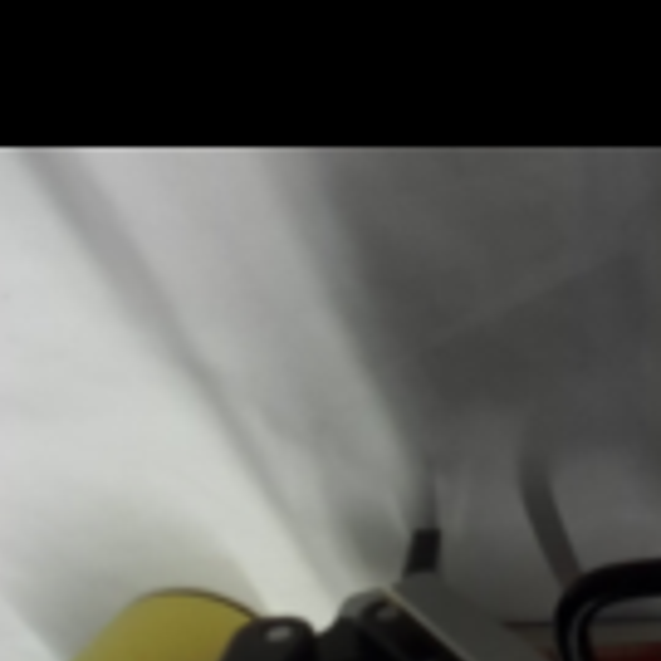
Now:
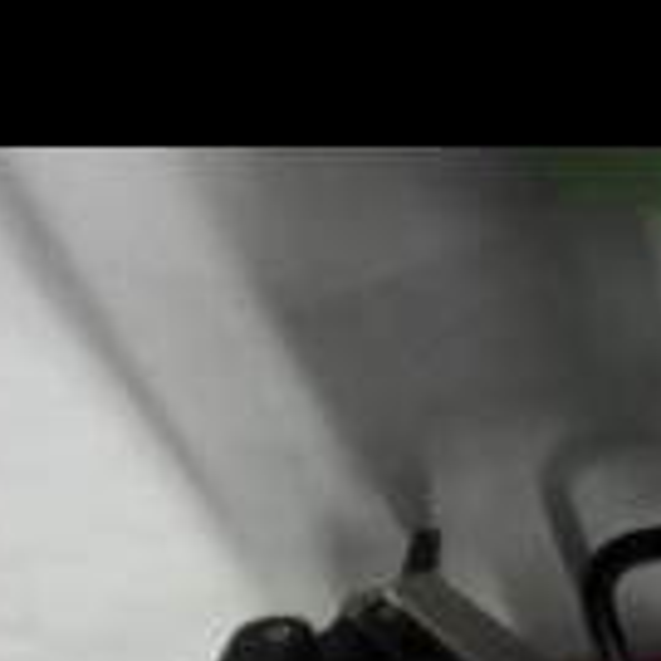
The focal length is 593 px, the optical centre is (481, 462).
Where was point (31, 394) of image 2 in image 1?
out of view
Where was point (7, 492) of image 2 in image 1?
out of view
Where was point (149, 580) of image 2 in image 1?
[47, 316]
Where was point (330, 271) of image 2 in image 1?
out of view
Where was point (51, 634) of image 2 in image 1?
out of view
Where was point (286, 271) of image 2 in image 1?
out of view
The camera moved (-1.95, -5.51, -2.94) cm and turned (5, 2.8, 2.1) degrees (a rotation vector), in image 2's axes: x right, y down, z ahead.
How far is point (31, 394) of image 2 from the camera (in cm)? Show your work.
Same point in image 1: out of view, so can't triangulate
Estimated depth ~ 15.4 cm
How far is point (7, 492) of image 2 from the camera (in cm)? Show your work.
Same point in image 1: out of view, so can't triangulate
Estimated depth ~ 16.4 cm
